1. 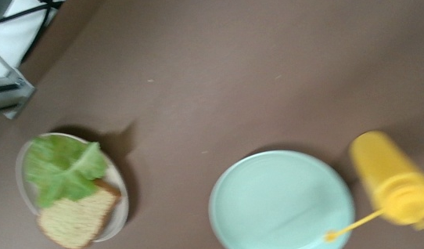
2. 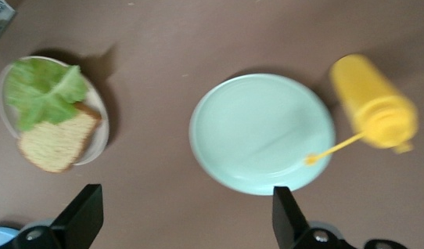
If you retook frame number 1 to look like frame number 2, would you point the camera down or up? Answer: down
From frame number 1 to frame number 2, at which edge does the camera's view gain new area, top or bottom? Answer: bottom
